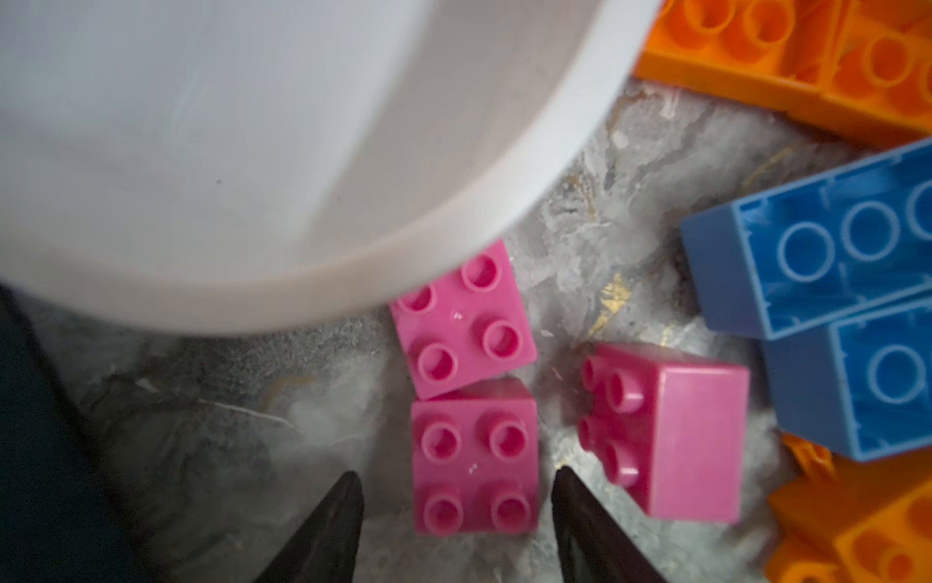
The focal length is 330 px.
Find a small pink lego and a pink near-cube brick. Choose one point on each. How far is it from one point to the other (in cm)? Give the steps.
Small pink lego: at (474, 430), depth ≈ 8.1 cm
Pink near-cube brick: at (461, 320), depth ≈ 8.0 cm
Gap across the image ≈ 2.5 cm
Depth gap = 8.1 − 8.0 = 0.1 cm
Distance = √(gap across the image² + depth gap²) = √(2.5² + 0.1²) = 2.5 cm
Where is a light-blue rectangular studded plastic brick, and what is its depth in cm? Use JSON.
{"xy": [817, 249], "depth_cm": 7.9}
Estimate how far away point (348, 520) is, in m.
0.080
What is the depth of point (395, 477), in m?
0.101
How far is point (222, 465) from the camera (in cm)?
10.1
